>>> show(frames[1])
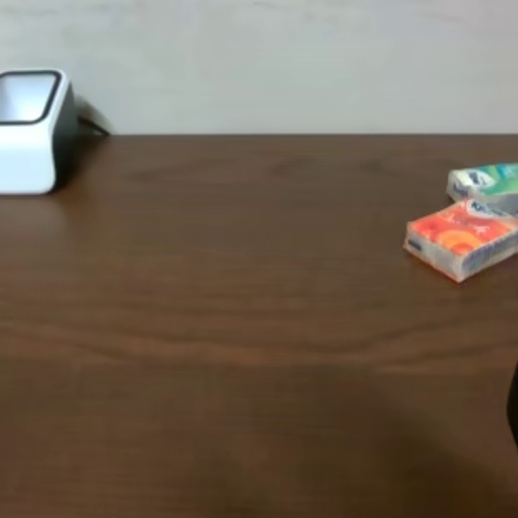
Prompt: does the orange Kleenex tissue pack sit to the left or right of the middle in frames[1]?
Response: right

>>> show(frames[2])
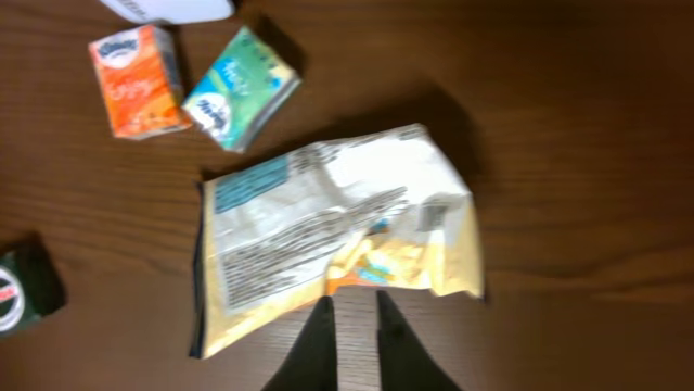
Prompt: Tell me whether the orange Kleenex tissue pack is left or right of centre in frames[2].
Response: left

